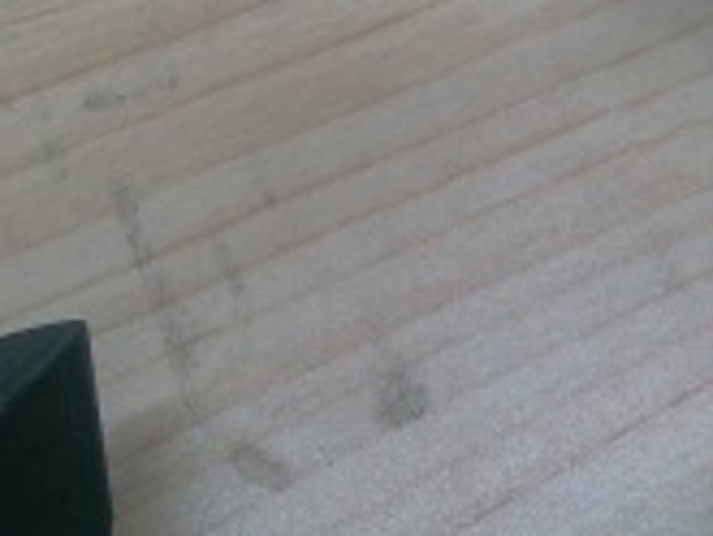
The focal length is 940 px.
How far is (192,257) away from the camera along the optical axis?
0.432ft

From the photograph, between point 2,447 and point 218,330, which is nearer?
point 2,447

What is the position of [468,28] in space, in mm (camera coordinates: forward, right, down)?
(146, 18, -37)

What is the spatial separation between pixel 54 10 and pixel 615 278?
3.78 inches

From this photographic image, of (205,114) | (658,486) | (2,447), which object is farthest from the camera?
(205,114)

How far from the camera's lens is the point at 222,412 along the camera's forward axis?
0.122 m

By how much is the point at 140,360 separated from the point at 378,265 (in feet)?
0.110

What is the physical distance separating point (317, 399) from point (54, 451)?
0.042m

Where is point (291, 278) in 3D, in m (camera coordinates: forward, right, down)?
(0.129, -0.008, 0.002)

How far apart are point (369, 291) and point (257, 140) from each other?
0.030 metres

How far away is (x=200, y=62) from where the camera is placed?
0.147 meters

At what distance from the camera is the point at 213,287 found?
12.9 cm

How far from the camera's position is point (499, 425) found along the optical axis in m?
0.117

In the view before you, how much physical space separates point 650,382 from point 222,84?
76mm

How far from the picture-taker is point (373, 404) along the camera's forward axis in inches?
4.72

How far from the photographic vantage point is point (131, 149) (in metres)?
0.140

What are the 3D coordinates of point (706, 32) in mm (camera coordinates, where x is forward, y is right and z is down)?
(143, 55, -37)

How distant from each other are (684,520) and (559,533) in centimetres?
1.6

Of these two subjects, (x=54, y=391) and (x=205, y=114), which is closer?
(x=54, y=391)

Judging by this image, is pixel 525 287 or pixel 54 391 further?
pixel 525 287

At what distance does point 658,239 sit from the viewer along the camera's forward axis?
0.127 meters

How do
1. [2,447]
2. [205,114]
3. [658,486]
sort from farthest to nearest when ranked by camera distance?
[205,114] > [658,486] > [2,447]

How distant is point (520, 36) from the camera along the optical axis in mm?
145
